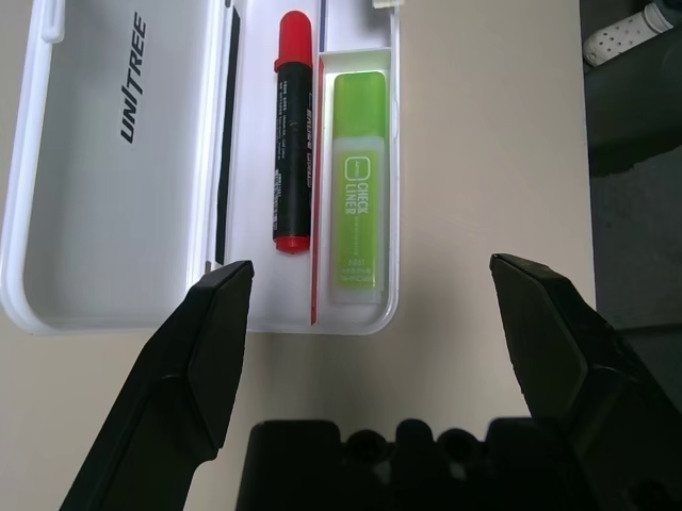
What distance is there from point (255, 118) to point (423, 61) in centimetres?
9.1

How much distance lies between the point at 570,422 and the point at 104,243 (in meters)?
0.15

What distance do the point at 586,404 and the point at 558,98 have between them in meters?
0.17

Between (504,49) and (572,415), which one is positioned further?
(504,49)

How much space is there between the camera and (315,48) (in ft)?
0.70

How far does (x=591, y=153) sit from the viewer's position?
378 mm

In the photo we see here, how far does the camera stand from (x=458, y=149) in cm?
20.2

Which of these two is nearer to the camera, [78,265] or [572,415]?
[572,415]

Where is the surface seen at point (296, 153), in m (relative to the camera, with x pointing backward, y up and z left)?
(-0.198, 0.049, 0.021)

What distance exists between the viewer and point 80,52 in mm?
135

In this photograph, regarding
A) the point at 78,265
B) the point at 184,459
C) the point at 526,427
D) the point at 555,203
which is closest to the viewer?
the point at 526,427

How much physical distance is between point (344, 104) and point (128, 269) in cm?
12.2

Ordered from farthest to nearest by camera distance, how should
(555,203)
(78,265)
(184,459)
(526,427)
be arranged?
(555,203) → (78,265) → (184,459) → (526,427)

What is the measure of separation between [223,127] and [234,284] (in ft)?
0.42

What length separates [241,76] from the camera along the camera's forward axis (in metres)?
0.22

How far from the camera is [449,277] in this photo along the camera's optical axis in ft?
0.63

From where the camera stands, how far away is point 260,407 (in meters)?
0.19

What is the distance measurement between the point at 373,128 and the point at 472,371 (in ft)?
0.39

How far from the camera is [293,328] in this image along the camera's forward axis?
0.19m

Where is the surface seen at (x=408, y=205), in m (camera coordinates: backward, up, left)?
(-0.200, 0.025, -0.032)

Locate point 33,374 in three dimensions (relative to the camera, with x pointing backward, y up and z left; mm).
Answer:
(-209, -58, 155)

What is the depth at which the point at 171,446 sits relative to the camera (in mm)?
79

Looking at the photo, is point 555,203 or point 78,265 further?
point 555,203
